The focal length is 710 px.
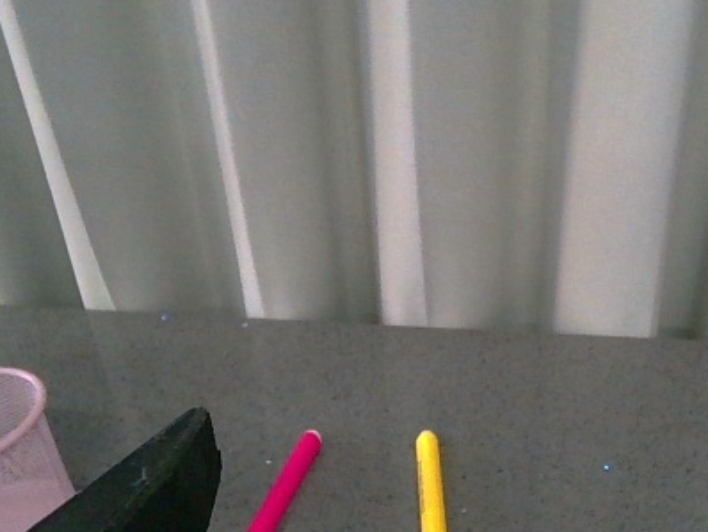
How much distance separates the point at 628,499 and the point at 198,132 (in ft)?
1.536

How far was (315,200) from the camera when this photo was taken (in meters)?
0.640

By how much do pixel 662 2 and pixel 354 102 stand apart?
25.2 cm

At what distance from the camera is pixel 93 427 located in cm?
56.4

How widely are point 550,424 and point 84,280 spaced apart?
0.454 metres

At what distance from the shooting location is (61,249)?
74.7cm

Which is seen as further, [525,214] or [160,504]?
[525,214]

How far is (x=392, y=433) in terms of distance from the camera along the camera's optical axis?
1.716 ft

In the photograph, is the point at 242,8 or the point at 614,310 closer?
the point at 242,8

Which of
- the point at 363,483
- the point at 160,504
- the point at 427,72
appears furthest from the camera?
the point at 427,72

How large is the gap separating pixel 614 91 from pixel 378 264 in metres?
0.262

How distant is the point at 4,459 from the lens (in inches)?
16.01

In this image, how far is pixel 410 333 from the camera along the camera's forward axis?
2.100 ft

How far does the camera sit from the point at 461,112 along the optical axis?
1.806 feet

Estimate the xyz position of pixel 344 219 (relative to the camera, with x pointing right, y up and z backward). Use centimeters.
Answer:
(-0.7, 4.2, -65.9)

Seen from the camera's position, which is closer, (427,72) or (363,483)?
(363,483)

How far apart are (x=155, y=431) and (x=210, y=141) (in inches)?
9.74

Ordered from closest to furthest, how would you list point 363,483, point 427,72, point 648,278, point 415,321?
point 363,483 → point 427,72 → point 648,278 → point 415,321

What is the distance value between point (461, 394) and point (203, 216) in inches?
12.14

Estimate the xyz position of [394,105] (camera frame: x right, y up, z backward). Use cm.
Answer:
(3.2, 12.4, -54.9)

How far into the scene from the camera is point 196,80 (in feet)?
2.021

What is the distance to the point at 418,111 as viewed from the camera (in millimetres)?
539

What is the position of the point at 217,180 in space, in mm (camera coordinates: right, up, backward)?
(-119, 76, -648)
